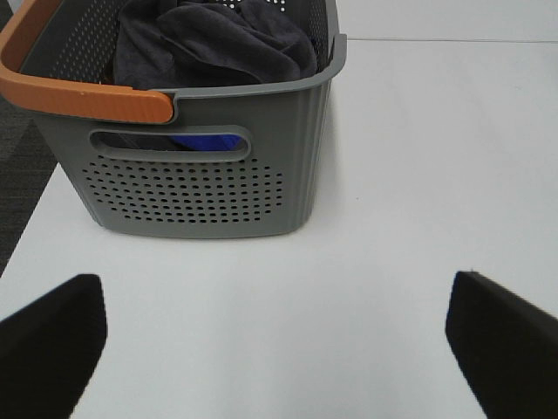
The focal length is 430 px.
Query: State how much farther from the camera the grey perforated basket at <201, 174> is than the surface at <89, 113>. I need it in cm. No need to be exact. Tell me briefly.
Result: Estimated 6 centimetres.
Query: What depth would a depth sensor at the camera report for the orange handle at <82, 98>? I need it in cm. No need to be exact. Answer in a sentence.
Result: Its depth is about 29 centimetres.
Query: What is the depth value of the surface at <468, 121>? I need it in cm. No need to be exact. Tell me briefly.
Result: Looks like 56 centimetres.
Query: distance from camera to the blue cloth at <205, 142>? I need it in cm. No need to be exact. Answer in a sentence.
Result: It's 36 centimetres away.
